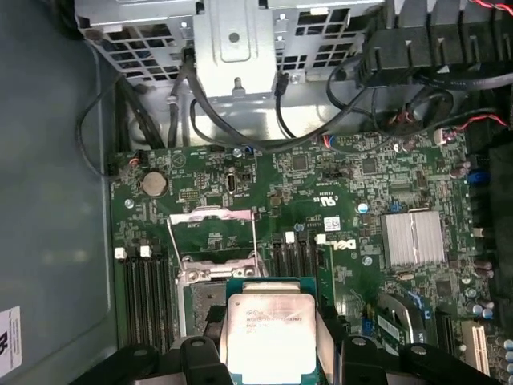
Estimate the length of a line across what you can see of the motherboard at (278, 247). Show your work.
Real size ~ 30.5 cm
Edge pixels: (112, 242), (478, 255)
Apparent size = sqrt((478 - 112)**2 + (255 - 242)**2) = 366 px
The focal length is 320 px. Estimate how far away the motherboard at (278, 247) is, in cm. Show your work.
Depth = focal length * real size / apparent size = 320 * 30.5 / 366 = 26.7 cm
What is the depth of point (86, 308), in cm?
22.5
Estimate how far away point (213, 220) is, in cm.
26.6
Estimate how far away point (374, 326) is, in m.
0.240
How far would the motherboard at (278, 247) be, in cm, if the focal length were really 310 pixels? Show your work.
Depth = focal length * real size / apparent size = 310 * 30.5 / 366 = 25.8 cm
